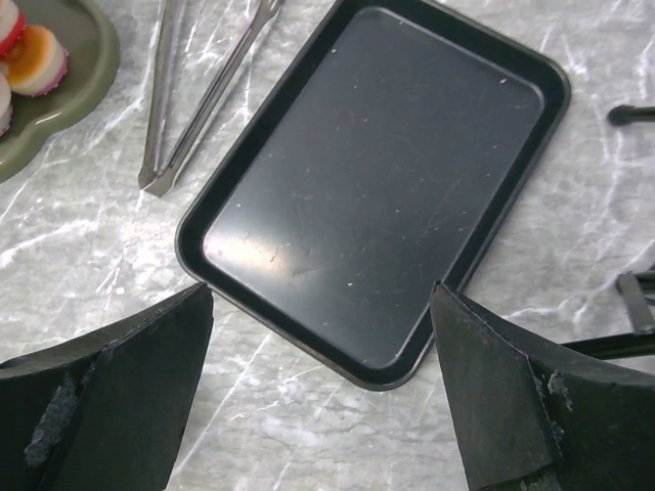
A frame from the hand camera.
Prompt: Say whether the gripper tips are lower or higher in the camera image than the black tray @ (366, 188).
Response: lower

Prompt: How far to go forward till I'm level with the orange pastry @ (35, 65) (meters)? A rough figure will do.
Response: approximately 0.28 meters

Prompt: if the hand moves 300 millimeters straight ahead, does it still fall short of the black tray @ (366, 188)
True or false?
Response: false

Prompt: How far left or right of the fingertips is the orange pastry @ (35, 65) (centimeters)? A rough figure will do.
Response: left by 28 centimeters

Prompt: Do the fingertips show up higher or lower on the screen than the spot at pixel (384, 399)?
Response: higher

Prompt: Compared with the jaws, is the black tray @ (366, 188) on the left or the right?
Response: right

